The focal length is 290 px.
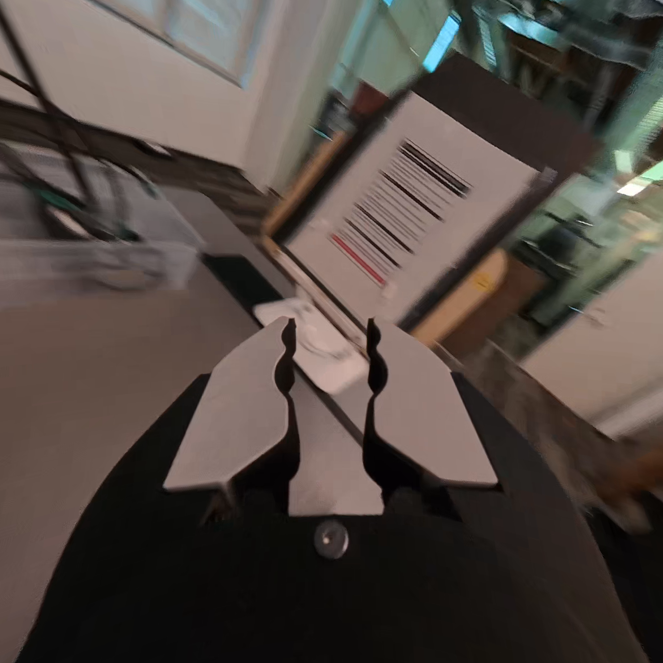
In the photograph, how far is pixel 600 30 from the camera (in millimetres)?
2797

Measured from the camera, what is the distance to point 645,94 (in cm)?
308.3

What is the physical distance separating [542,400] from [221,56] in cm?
456.0

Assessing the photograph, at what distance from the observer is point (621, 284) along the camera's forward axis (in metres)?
2.903

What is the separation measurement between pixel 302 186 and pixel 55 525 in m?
0.506

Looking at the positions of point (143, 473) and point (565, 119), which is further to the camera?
point (565, 119)

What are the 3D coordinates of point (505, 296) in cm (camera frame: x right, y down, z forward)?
(144.0, -28.2, 238.3)

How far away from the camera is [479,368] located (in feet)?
9.418

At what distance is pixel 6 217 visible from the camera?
436 mm

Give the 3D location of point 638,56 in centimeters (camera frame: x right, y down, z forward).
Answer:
(291.7, -259.9, 275.9)

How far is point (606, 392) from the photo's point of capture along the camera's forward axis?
10.383ft

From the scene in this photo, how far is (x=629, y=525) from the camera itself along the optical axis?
213.6cm

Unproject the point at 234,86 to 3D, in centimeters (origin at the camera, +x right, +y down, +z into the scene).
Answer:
(-90.7, -229.8, 278.7)

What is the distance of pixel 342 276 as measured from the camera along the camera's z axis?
45.4 centimetres

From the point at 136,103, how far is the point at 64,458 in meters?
3.146

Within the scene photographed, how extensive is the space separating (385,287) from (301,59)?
3329mm

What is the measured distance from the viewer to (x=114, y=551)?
2.05 inches

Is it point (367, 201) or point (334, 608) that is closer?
point (334, 608)

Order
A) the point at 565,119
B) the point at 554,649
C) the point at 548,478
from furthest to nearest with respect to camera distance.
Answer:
the point at 565,119 → the point at 548,478 → the point at 554,649

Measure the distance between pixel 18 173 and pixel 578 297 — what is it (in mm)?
6057

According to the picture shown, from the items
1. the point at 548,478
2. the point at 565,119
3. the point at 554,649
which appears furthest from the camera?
the point at 565,119

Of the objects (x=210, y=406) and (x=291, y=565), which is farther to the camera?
(x=210, y=406)

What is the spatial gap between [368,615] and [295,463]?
4.1 centimetres
